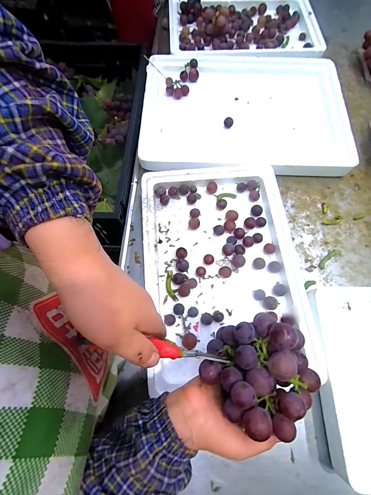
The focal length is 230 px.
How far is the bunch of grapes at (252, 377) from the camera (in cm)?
26.0
